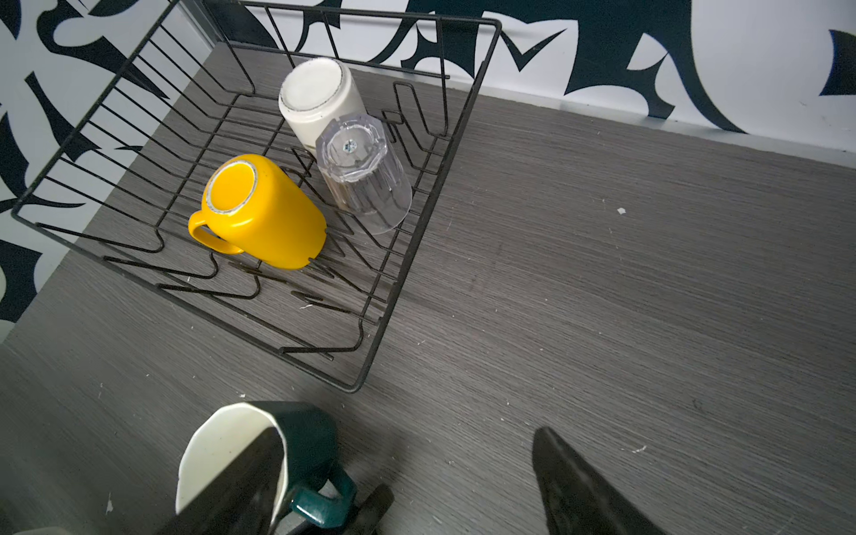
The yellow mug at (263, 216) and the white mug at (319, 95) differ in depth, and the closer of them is the yellow mug.
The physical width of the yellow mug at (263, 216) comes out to 7.5 cm.
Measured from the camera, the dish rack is 47.4 cm away.
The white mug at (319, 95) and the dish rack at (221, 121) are 28.4 cm apart.
